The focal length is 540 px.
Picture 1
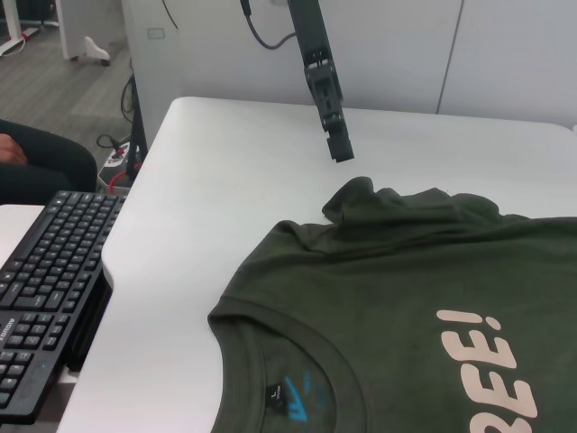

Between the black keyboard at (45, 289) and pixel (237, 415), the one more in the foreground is pixel (237, 415).
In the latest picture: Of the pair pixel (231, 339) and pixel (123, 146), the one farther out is pixel (123, 146).
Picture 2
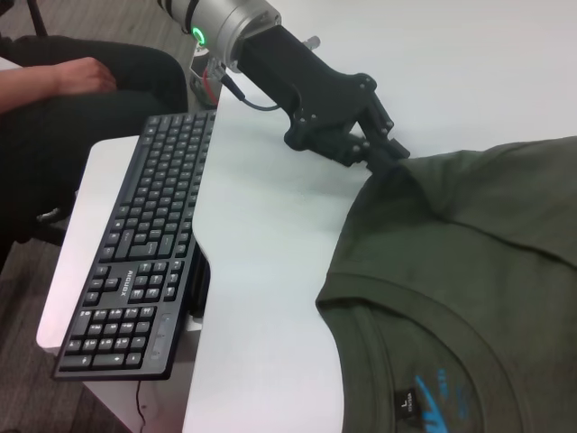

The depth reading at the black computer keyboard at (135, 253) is 26 inches.
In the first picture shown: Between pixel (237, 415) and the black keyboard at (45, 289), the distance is 17 inches.
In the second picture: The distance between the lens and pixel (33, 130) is 36 inches.
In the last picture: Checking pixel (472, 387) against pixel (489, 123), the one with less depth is pixel (472, 387).
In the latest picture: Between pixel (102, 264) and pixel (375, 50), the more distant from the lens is pixel (102, 264).
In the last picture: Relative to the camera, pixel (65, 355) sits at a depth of 23 inches.
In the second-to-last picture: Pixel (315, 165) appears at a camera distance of 26 inches.
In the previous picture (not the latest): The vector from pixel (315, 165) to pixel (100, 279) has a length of 13 inches.
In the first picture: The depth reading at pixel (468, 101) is 31 inches.
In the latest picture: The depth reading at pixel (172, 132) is 32 inches.
